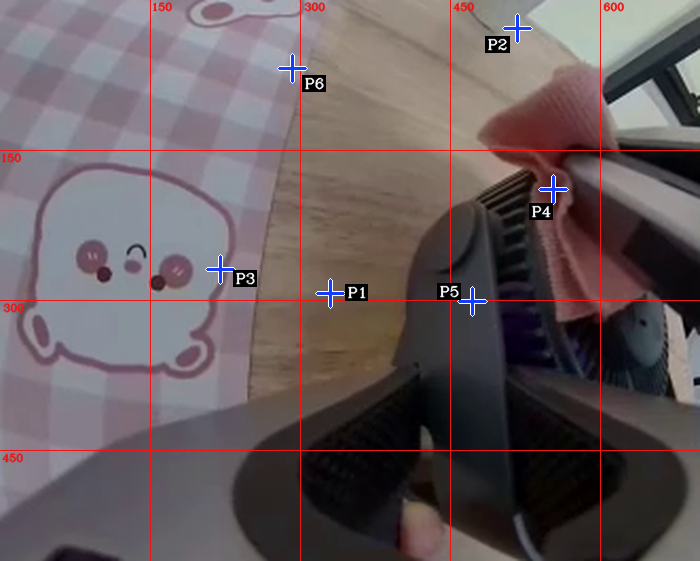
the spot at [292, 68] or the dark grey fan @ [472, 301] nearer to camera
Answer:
the dark grey fan @ [472, 301]
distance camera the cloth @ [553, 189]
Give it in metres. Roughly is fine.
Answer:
roughly 0.10m
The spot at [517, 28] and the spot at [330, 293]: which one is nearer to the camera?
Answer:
the spot at [330, 293]
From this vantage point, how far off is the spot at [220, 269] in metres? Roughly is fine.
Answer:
roughly 0.14m
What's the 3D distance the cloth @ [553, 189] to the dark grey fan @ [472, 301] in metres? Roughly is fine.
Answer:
roughly 0.05m
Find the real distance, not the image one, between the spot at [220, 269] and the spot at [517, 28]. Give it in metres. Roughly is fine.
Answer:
roughly 0.51m
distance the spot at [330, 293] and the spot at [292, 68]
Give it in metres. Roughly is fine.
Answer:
roughly 0.13m
